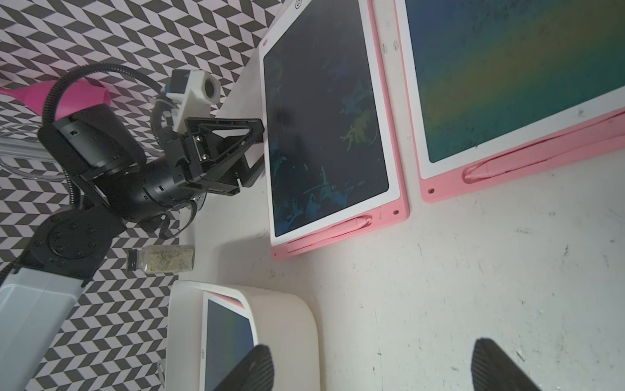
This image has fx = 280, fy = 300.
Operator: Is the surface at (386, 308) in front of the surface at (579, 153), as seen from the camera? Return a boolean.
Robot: false
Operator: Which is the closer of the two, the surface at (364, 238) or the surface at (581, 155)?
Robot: the surface at (581, 155)
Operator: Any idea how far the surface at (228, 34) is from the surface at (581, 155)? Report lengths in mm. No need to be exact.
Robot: 469 millimetres
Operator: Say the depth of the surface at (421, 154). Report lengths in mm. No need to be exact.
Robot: 183 millimetres
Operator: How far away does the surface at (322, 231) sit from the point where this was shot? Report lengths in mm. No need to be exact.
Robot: 263 millimetres
